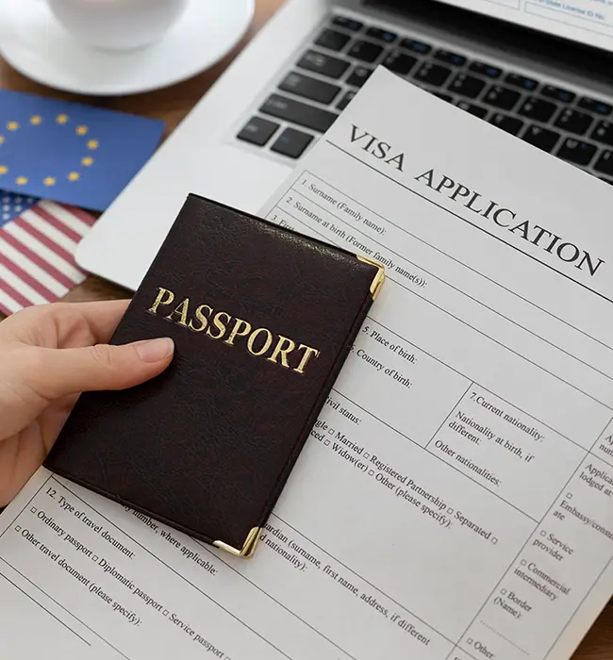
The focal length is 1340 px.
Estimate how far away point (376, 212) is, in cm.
59.8
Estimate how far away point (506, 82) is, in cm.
71.7
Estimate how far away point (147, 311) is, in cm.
58.1
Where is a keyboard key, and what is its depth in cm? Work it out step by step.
Location: (298, 113)
Opposite edges: (263, 104), (333, 123)
Span in the image = √((333 − 263)² + (123 − 104)²) = 73 px
Physical span ≈ 3.8 cm
Depth = focal length × physical span / span in the image = 1340 × 3.8 / 73 = 69.8 cm
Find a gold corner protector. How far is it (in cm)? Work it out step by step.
Location: (245, 545)
Opposite edges: (221, 549), (258, 538)
Span in the image = √((258 − 221)² + (549 − 538)²) = 39 px
Physical span ≈ 1.6 cm
Depth = focal length × physical span / span in the image = 1340 × 1.6 / 39 = 55.0 cm
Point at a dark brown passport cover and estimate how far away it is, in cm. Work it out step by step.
Location: (215, 375)
Opposite edges: (144, 511), (300, 234)
Span in the image = √((300 − 144)² + (511 − 234)²) = 318 px
Physical span ≈ 13.4 cm
Depth = focal length × physical span / span in the image = 1340 × 13.4 / 318 = 56.5 cm
